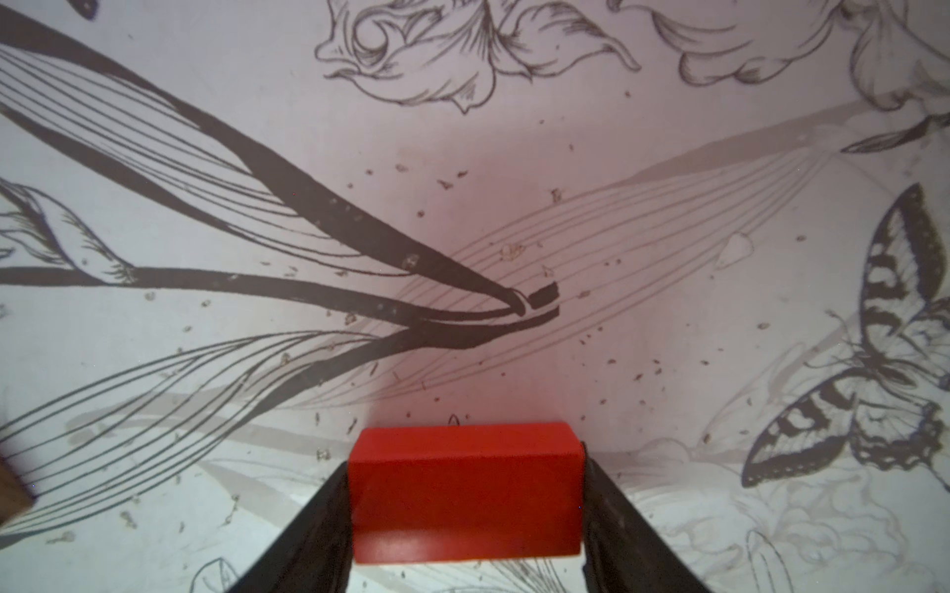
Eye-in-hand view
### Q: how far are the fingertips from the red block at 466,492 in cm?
Looks like 0.9 cm.

